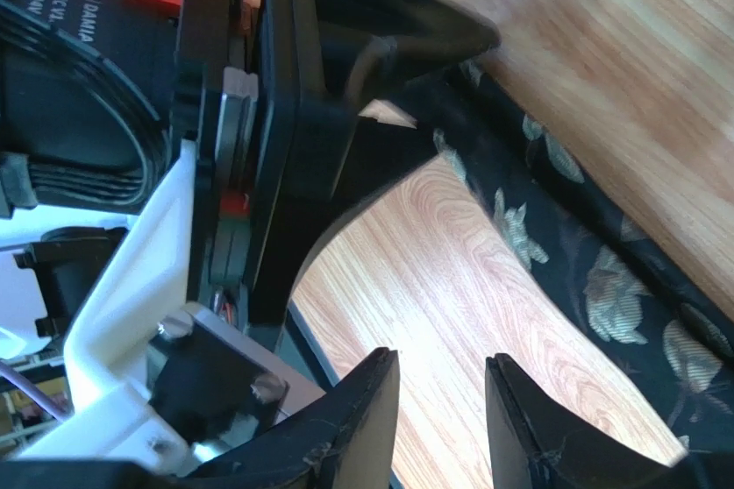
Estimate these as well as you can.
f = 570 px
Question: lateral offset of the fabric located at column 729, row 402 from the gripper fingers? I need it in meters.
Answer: Right by 0.089 meters.

